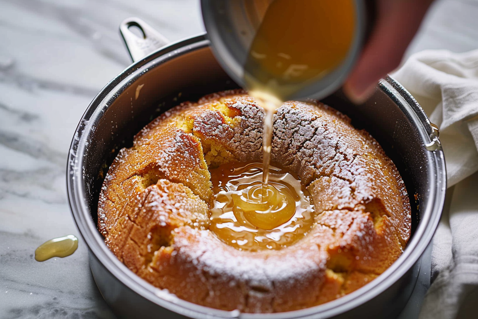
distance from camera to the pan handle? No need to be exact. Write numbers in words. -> Fifty-one centimetres
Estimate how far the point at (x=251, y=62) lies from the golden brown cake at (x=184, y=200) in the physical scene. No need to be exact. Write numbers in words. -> Ten centimetres
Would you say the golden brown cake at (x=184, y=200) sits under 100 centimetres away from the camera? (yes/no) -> Yes
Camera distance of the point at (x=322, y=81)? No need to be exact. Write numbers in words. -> Thirty-seven centimetres
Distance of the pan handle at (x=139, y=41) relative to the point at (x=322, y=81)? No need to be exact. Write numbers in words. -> Nineteen centimetres
